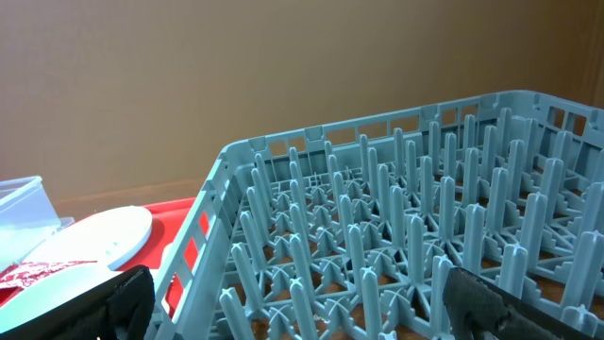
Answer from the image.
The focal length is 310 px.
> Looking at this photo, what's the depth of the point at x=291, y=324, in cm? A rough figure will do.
Close to 28 centimeters.
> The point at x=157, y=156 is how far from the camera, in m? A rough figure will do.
Around 0.64 meters.
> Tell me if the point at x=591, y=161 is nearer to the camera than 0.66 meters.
yes
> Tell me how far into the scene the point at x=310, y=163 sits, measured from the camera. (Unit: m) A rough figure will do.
Close to 0.52 meters.
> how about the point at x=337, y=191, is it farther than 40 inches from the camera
no
